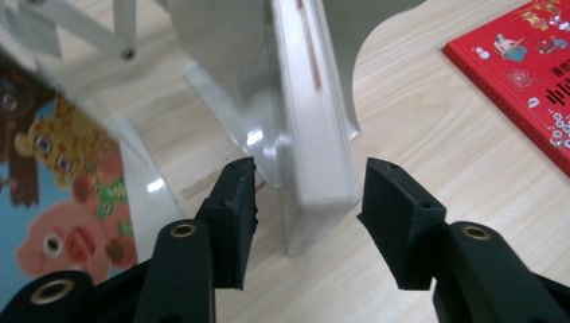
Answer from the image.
I need to know if pixel (x=242, y=291) is closer than 3 in to the camera. Write 1 for yes and 0 for no. 0
Camera distance of pixel (x=41, y=185)? Report lengths in inches. approximately 5.2 in
What is the distance between the camera and pixel (x=221, y=263)? Report lengths in inches. approximately 3.0 in
Depth to pixel (x=358, y=63), please. Report lengths in inches. approximately 10.3 in
which one closer to camera, pixel (x=35, y=131) or pixel (x=108, y=218)? pixel (x=35, y=131)
From the camera's point of view, is pixel (x=425, y=28) more than 20 in away? Write 1 for yes and 0 for no. 0
